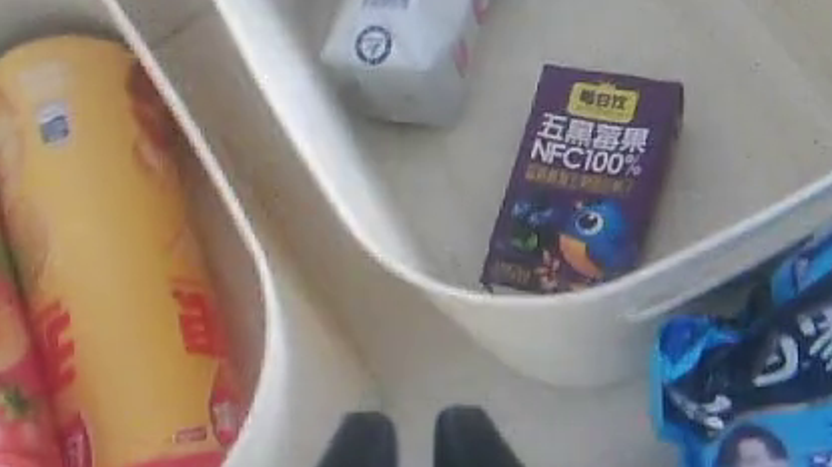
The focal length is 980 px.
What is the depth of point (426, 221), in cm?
39.2
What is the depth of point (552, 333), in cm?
24.9
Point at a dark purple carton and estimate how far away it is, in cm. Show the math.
Location: (580, 203)
Opposite edges: (516, 164), (654, 206)
Size in the image = √((654 - 516)² + (206 - 164)²) = 144 px
Actual size ≈ 5.1 cm
Distance from the camera = focal length × actual size / size in the image = 980 × 5.1 / 144 = 34.7 cm
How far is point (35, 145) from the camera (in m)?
0.363
